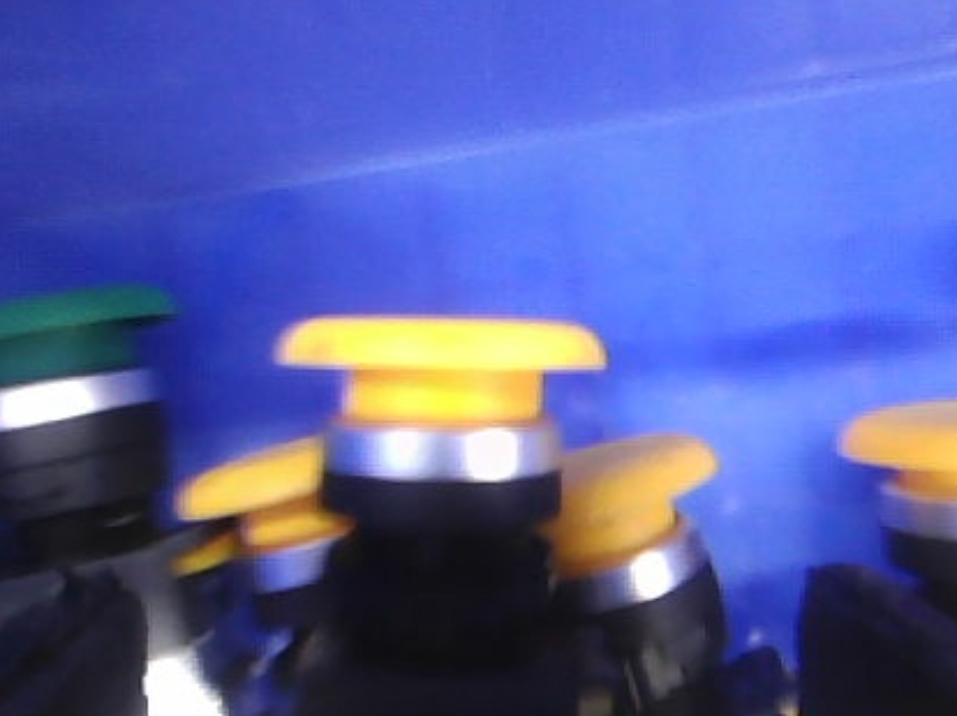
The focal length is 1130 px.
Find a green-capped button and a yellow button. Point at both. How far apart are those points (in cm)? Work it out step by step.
Green-capped button: pixel (63, 333), depth ≈ 15.2 cm
Yellow button: pixel (622, 483), depth ≈ 14.5 cm
Offset across the image ≈ 7.6 cm
Depth offset = 15.2 - 14.5 = 0.7 cm
Distance = sqrt(offset across the image^2 + depth offset^2) = sqrt(7.6^2 + 0.7^2) = 7.6 cm
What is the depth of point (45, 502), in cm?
15.4
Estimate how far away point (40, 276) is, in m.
0.180
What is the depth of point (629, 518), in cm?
14.4
